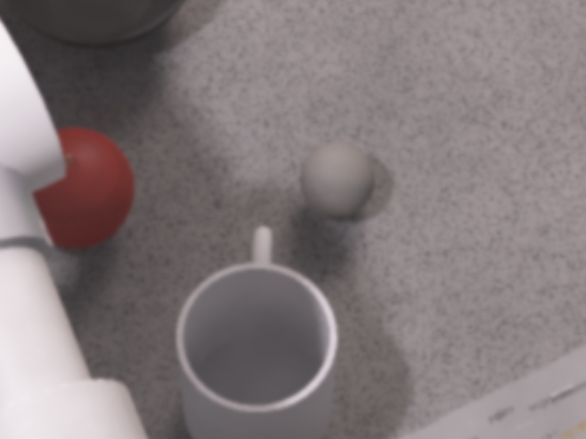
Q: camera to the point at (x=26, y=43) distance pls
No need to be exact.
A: Approximately 1.6m.
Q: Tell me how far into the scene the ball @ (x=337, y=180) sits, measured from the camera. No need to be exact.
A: Approximately 1.5m.
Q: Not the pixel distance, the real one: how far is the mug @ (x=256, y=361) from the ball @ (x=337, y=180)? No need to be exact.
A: Approximately 0.1m.
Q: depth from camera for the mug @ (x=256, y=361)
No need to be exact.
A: Approximately 1.5m.
